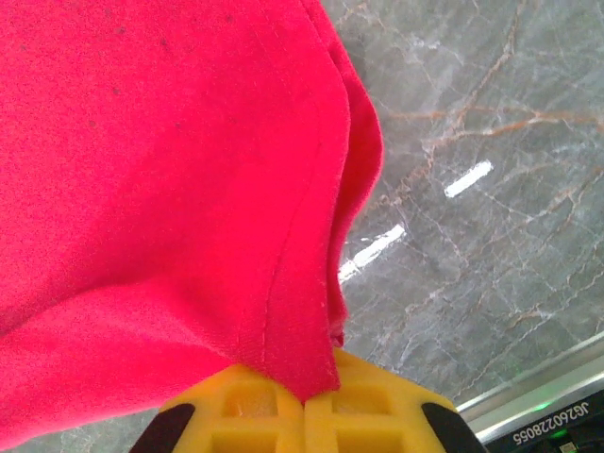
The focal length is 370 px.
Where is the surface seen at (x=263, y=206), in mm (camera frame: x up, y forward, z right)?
(7, 158, -18)

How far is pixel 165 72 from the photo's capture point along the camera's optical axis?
14.5 centimetres

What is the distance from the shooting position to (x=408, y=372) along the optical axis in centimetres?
20.0

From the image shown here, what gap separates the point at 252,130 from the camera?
15.2cm

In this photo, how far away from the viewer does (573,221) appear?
161mm

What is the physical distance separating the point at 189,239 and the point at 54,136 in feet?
0.23

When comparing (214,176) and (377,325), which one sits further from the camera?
(377,325)

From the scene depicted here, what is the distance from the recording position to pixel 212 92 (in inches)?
5.81

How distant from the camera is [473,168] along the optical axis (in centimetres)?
15.5

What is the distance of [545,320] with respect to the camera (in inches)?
7.18

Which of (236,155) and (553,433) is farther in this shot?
(553,433)

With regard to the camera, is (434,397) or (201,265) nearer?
(434,397)

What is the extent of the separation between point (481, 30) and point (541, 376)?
0.579 ft

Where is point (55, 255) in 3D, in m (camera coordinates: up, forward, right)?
(-0.016, 0.179, -0.122)

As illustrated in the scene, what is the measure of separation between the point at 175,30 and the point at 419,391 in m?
0.14

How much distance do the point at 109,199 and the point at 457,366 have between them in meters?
0.20

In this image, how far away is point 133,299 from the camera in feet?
0.56

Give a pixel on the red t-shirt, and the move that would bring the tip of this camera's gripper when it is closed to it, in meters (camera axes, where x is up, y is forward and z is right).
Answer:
(151, 170), offset (0.058, 0.067, -0.068)
